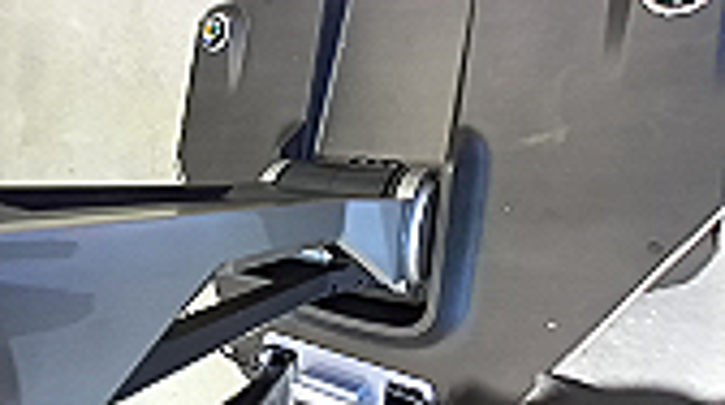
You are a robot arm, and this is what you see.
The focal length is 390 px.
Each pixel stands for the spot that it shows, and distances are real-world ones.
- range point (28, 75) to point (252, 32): 110.1 centimetres
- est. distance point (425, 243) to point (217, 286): 32.9 centimetres
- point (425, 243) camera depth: 35.5 centimetres
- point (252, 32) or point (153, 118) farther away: point (153, 118)
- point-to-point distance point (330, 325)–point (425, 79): 31.3 centimetres
